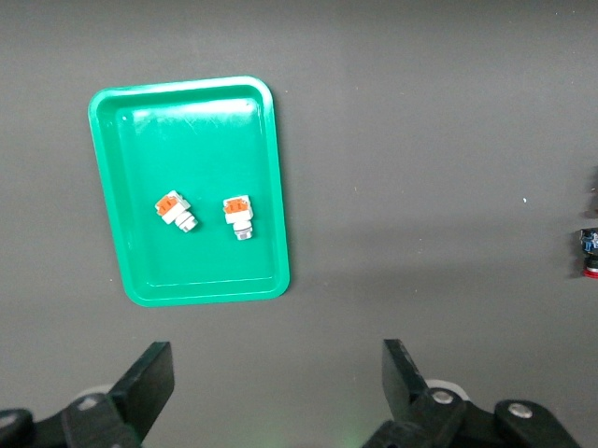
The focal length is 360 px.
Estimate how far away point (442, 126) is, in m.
0.534
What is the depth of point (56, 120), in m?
0.544
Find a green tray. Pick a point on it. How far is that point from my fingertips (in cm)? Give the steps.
Where the fingertips would meet: at (279, 364), depth: about 16.4 cm
Green tray: at (198, 139), depth: about 54.5 cm
Ahead = object depth - fingertip depth = 54.5 - 16.4 = 38.1 cm
Right of the fingertips: about -14.6 cm
Down from the fingertips: about -19.6 cm
Total distance = sqrt(ahead^2 + right^2 + down^2) = sqrt(38.1^2 + (-14.6)^2 + (-19.6)^2) = 45.3 cm
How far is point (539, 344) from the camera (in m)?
0.613
